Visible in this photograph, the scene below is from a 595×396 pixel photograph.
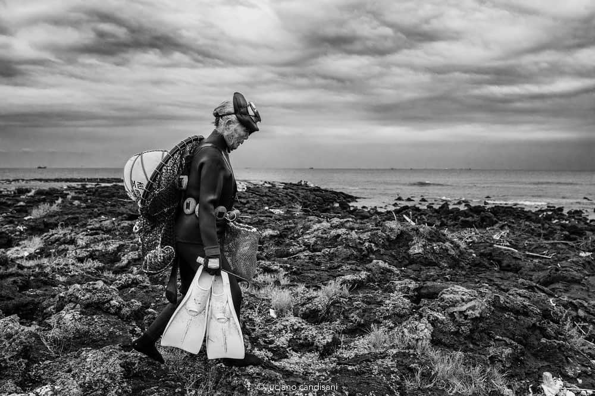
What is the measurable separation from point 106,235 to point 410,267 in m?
7.07

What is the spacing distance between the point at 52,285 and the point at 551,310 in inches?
274

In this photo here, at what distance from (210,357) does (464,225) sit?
662 inches

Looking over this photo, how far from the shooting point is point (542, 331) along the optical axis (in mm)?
5133

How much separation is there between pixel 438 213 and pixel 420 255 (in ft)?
51.6

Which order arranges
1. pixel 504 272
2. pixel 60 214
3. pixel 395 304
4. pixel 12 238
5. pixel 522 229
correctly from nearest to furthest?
1. pixel 395 304
2. pixel 504 272
3. pixel 12 238
4. pixel 60 214
5. pixel 522 229

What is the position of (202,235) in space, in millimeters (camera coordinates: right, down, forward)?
(-812, 321, 3715)

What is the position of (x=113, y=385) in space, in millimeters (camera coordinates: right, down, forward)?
(-1602, 1627, 3801)

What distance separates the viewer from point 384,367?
4.32 metres

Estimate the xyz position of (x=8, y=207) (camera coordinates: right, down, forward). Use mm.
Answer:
(-11602, 393, 17516)

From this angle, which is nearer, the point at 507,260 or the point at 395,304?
the point at 395,304

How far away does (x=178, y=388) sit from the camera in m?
3.84

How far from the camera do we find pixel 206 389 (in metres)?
3.87

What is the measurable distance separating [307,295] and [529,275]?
17.3 feet

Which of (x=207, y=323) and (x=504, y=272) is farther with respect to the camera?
(x=504, y=272)

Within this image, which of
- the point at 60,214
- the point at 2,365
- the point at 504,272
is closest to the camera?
the point at 2,365

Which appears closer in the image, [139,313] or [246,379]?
[246,379]

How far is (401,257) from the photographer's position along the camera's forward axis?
8.66 metres

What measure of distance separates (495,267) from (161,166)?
7.76 metres

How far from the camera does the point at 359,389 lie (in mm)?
3951

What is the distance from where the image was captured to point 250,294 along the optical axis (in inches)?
253

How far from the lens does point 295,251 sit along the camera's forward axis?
30.8 ft

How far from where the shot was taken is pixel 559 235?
1659cm
